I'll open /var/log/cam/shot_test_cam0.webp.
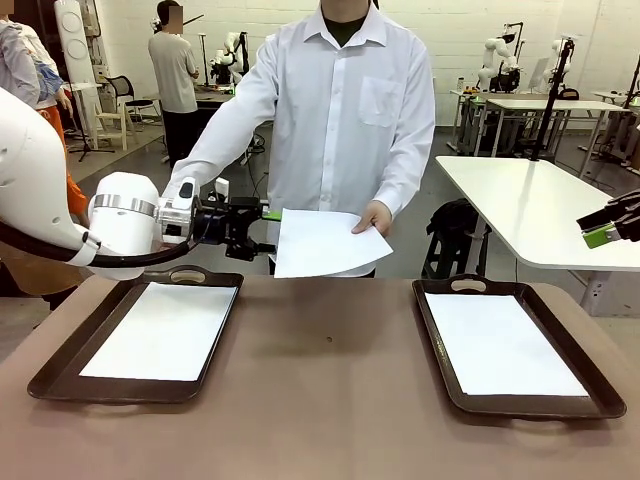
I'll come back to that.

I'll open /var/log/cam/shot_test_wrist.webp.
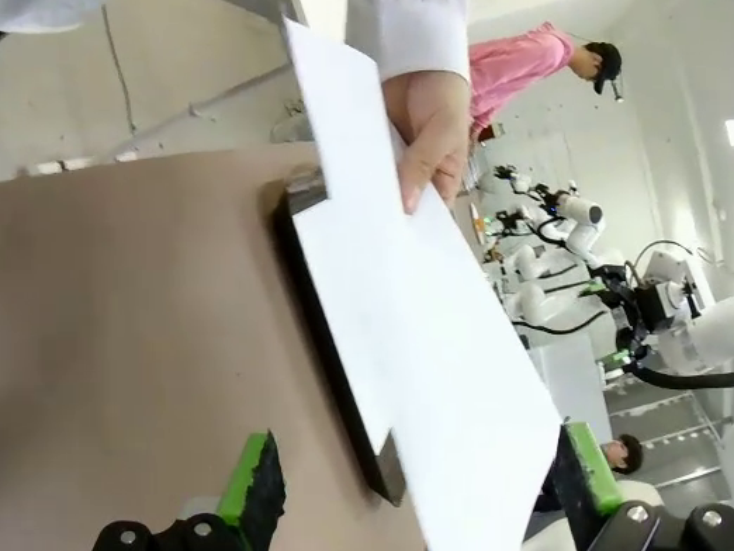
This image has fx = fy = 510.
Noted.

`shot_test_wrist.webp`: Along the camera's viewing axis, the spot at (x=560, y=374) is 240 cm out.
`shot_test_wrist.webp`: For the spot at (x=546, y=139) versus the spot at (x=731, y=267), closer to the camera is the spot at (x=731, y=267).
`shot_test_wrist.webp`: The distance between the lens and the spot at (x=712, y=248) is 338 cm.
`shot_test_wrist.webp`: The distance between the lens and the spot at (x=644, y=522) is 8 cm.
